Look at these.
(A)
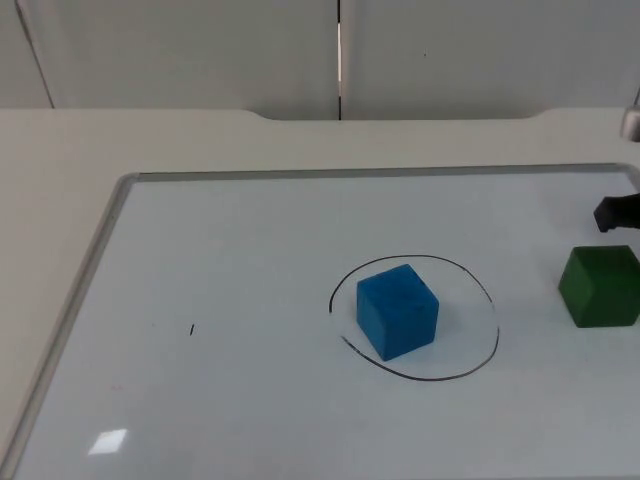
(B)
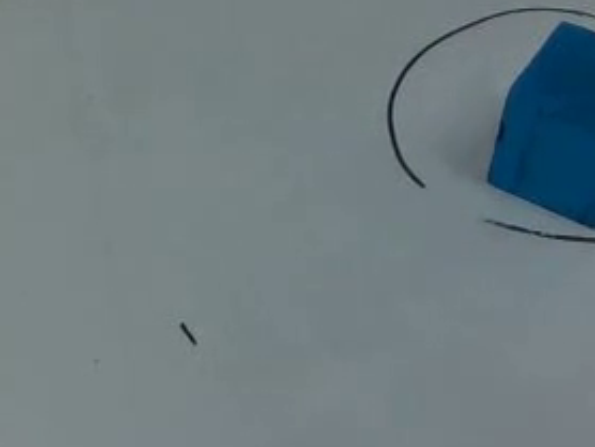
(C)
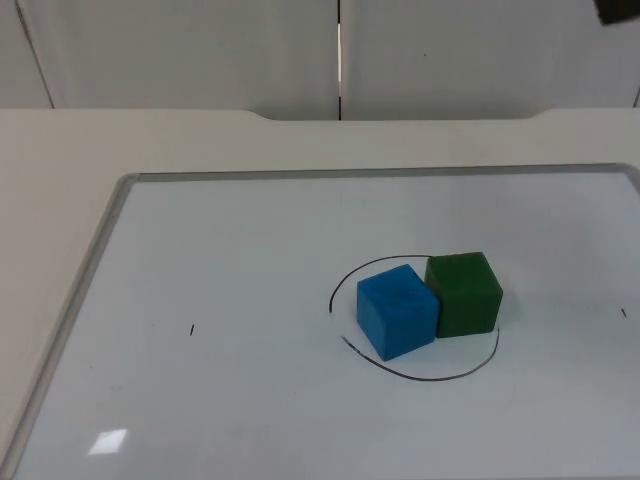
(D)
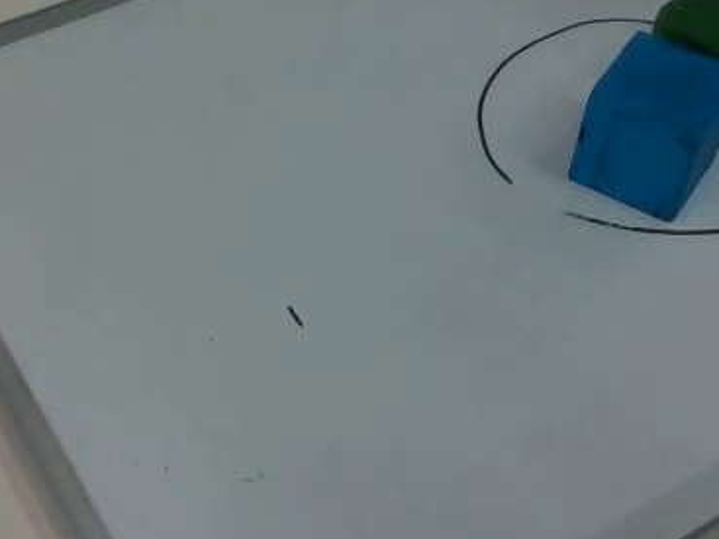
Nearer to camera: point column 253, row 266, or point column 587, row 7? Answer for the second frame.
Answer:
Point column 253, row 266, I think.
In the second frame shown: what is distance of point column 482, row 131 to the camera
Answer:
Point column 482, row 131 sits about 0.564 metres away.
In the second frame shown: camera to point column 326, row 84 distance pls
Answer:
Somewhere near 0.581 metres.
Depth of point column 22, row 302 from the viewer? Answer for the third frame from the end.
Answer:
The camera is 0.489 metres from point column 22, row 302.
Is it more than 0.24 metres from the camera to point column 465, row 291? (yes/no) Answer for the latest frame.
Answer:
Yes.
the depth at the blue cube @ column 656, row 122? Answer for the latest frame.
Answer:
The camera is 0.494 metres from the blue cube @ column 656, row 122.
